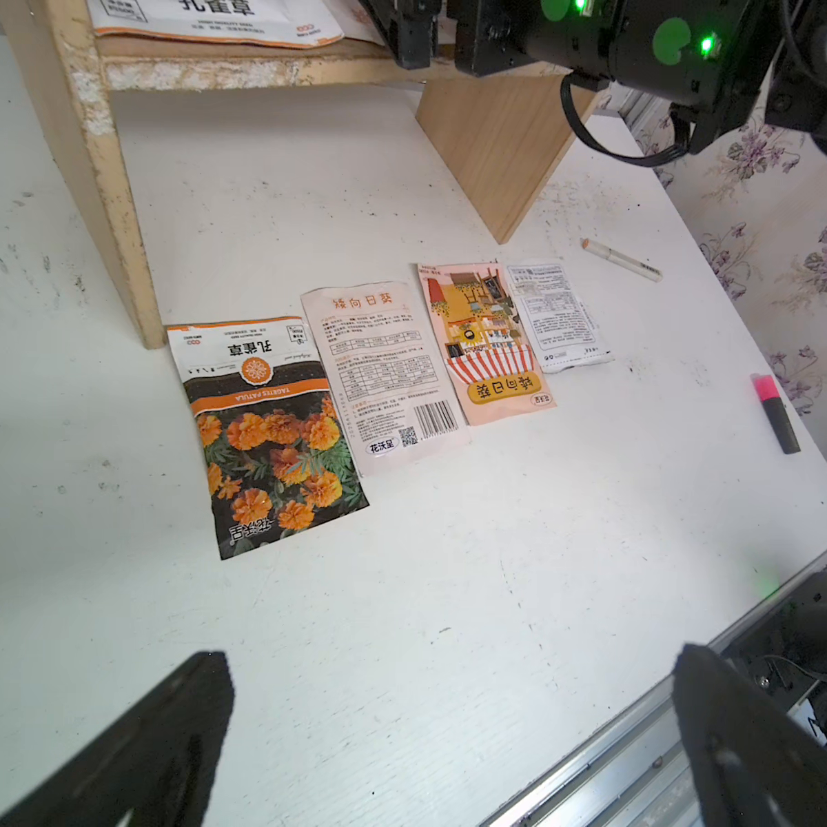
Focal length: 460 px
Q: How far off is the marigold packet at <284, 484> from whoever took this picture?
A: 356 mm
Q: L/R offset to the marigold packet at <284, 484> from the tips?
A: 129 mm to the left
